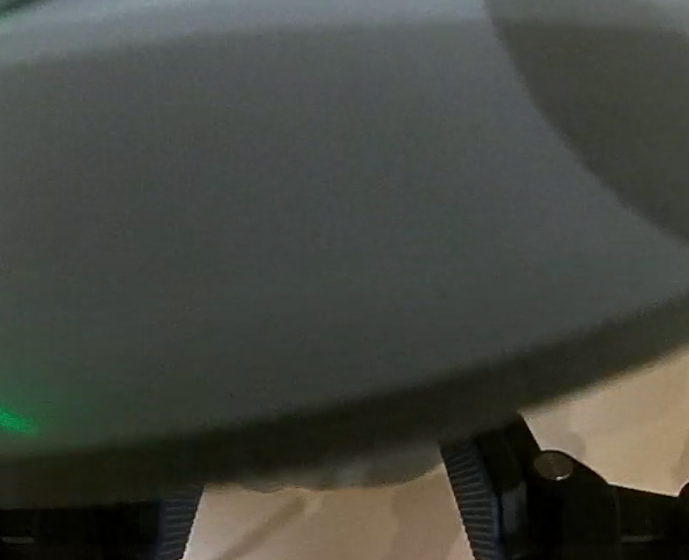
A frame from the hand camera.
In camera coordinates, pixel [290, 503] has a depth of 15.5 cm.
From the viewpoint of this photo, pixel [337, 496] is 15.5 cm away.
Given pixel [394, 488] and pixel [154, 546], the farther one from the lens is pixel [394, 488].
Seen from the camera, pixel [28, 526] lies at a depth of 6.6 cm.
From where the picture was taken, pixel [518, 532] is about 7.1 cm away.
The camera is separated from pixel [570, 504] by 7.1 cm.
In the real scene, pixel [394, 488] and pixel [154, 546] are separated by 10.0 cm, point to point.
